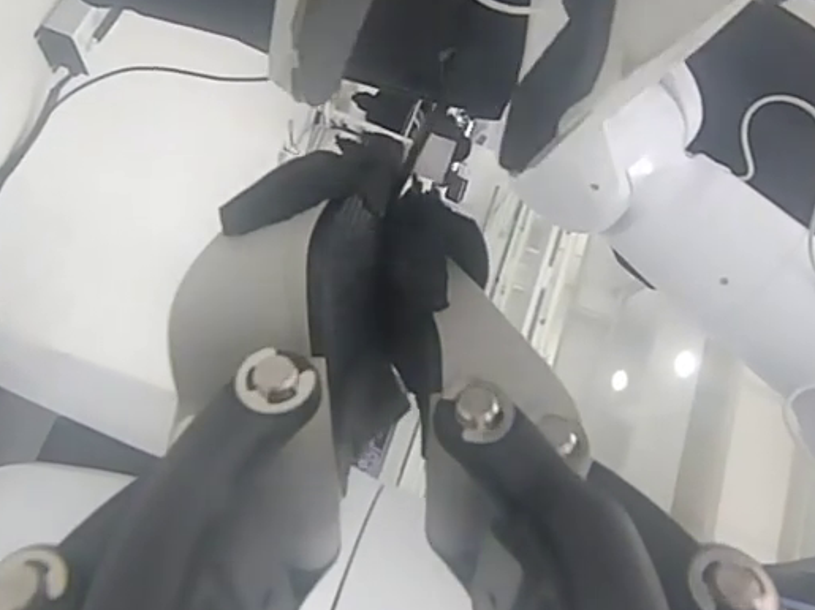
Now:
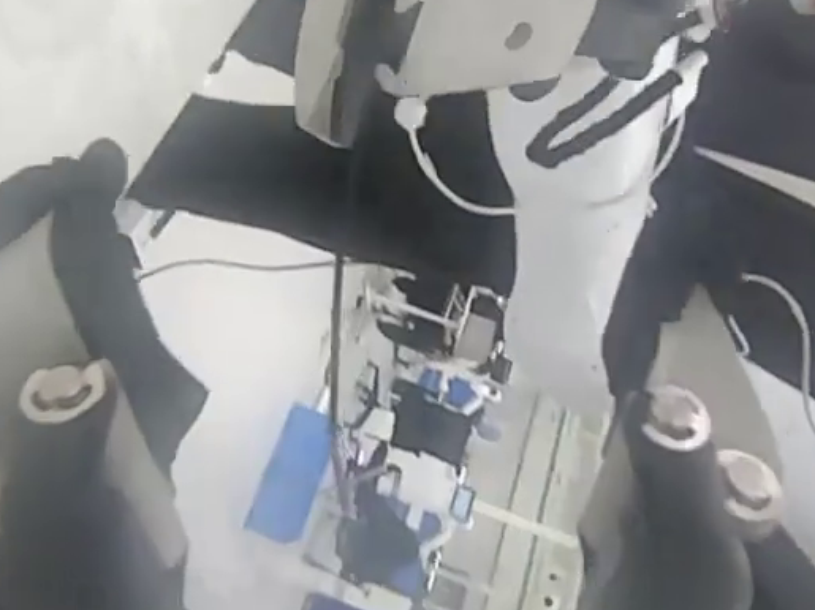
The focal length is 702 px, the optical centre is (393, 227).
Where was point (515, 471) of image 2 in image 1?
hidden
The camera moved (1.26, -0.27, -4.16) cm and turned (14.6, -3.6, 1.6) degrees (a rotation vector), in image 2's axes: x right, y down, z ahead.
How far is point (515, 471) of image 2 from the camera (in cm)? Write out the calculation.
Same point in image 1: hidden, so can't triangulate
Estimated depth ≈ 527.3 cm
